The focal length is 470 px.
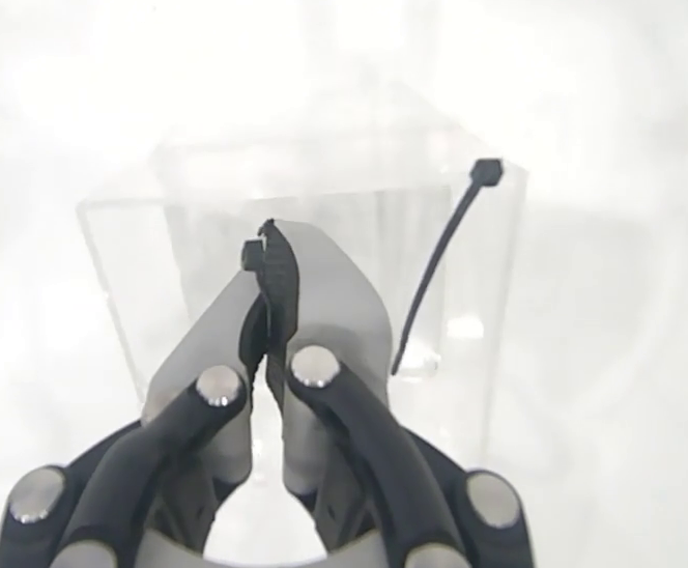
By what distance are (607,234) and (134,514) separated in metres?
0.140

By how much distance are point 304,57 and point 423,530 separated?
106 mm

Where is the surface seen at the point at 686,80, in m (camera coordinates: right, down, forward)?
(0.084, -0.051, 0.119)

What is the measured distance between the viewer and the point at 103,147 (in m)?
0.126

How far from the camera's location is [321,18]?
0.357 feet

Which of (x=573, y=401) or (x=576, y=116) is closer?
(x=576, y=116)

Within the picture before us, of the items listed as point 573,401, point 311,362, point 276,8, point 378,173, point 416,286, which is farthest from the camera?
point 573,401

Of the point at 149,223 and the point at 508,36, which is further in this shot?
the point at 149,223

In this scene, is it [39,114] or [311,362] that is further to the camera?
[39,114]

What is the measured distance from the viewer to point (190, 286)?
154 millimetres

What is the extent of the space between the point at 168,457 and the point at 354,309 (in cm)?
4.3

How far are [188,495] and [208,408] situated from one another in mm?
16

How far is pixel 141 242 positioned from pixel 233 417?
0.291 feet

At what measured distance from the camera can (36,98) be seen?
11.8 cm

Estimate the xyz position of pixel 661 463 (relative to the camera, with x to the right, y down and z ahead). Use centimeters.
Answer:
(12.0, 6.8, 19.4)

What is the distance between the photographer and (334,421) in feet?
0.272

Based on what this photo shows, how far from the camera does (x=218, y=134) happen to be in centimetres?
12.4

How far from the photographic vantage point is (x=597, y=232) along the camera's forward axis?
142mm

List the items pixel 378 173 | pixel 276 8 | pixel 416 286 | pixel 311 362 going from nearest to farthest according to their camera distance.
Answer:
pixel 311 362
pixel 276 8
pixel 378 173
pixel 416 286

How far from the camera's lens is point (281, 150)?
0.128m

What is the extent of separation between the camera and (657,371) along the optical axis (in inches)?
6.69

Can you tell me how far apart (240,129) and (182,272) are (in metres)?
0.053

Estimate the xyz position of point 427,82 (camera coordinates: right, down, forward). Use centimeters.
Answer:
(2.1, -5.3, 11.8)
